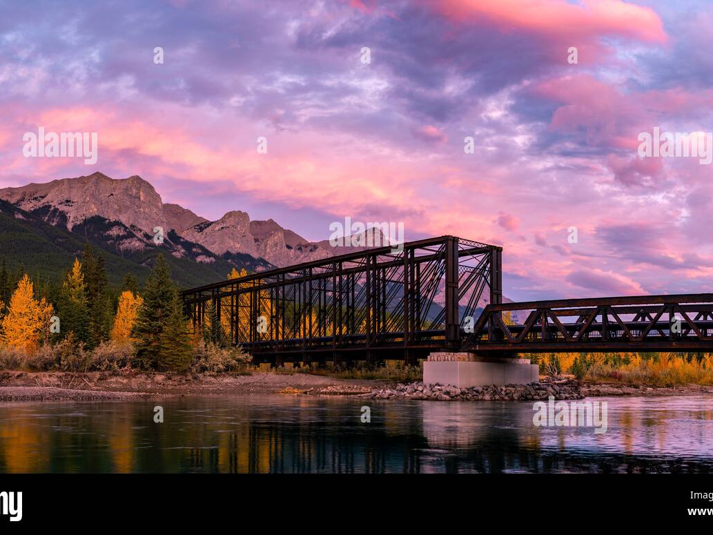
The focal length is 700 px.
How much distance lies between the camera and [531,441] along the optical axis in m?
28.8

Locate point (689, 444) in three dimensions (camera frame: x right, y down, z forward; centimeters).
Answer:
(1312, 699, 2752)

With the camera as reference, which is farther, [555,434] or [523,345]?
[523,345]

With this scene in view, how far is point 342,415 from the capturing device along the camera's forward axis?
140 feet

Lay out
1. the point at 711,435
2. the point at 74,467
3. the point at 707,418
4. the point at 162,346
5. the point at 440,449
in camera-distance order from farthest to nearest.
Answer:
the point at 162,346, the point at 707,418, the point at 711,435, the point at 440,449, the point at 74,467

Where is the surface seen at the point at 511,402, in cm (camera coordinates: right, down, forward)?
(1369, 1190, 6200)

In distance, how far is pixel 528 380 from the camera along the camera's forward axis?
7512 cm

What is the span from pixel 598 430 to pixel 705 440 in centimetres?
549

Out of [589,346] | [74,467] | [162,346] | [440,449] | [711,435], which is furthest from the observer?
[162,346]

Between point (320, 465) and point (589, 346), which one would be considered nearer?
point (320, 465)

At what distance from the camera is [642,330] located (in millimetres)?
60525

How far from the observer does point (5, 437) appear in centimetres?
2802

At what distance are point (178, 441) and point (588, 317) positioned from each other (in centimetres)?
4499

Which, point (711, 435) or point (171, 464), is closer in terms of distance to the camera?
point (171, 464)

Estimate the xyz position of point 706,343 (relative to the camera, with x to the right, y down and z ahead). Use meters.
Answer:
(27.21, 5.90, 54.24)

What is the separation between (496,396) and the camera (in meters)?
67.1

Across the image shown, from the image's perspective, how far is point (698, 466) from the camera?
21.3m

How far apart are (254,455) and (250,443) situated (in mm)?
3487

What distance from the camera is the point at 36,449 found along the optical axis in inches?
954

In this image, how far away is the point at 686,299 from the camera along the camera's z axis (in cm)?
5594

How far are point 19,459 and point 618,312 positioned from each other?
2065 inches

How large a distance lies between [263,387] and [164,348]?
12129mm
